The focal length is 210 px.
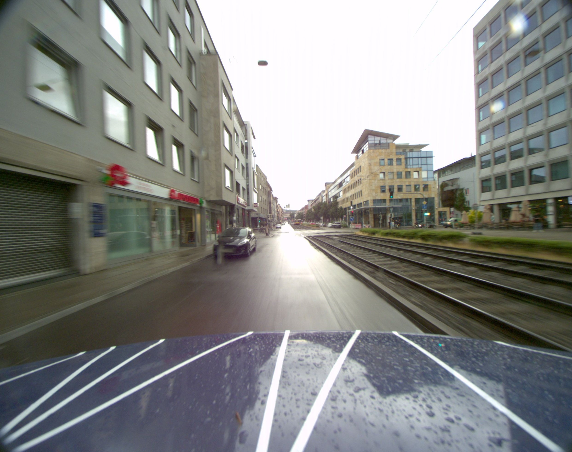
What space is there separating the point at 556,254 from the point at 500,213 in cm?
2770

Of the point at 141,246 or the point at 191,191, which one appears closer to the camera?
the point at 141,246

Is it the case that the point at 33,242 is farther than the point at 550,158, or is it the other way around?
the point at 550,158

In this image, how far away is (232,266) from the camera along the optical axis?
8.70 m

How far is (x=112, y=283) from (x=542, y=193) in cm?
3623

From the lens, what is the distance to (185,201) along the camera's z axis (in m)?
12.4

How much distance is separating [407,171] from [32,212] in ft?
195

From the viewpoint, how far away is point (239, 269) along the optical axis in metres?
7.84

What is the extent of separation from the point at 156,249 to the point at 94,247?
3.42 m

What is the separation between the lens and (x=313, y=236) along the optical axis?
26.0 metres

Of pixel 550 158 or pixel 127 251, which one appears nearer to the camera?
pixel 127 251

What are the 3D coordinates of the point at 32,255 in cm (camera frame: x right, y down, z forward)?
(-637, 74, 534)

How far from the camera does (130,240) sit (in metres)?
8.53

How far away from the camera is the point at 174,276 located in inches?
273

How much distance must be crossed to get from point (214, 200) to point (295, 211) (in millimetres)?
54717

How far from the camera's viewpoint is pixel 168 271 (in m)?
7.24

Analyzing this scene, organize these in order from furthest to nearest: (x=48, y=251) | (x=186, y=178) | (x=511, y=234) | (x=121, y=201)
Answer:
(x=511, y=234) > (x=186, y=178) > (x=121, y=201) > (x=48, y=251)

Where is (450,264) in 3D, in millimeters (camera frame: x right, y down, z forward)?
(5995, 1400, 7511)

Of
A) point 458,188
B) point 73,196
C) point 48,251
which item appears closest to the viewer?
point 48,251

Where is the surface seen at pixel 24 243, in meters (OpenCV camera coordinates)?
(-6.40, 0.43, 5.21)

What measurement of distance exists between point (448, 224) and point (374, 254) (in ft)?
150

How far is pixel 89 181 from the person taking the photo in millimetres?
6598

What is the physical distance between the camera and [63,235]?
6285 millimetres
